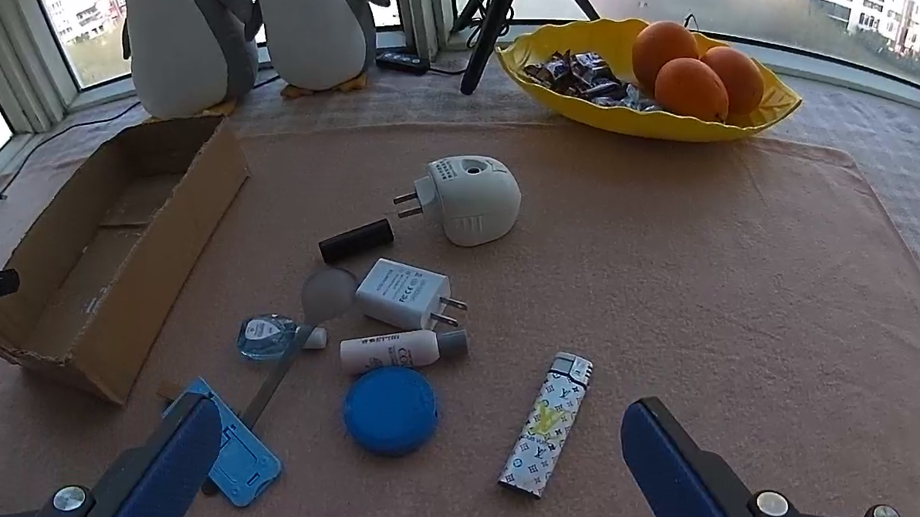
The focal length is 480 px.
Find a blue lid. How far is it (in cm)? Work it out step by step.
Location: (388, 405)
Edge pixels: (343, 411), (437, 411)
Span in the image = 437 - 343 = 94 px
True span ≈ 5.0 cm
Depth = focal length · true span / span in the image = 480 · 5.0 / 94 = 25.5 cm
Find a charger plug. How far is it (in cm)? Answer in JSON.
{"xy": [406, 297], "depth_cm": 27.8}
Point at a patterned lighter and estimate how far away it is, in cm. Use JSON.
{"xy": [547, 426], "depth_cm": 22.6}
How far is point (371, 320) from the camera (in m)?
0.30
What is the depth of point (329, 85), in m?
0.51
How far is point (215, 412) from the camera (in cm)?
10.3
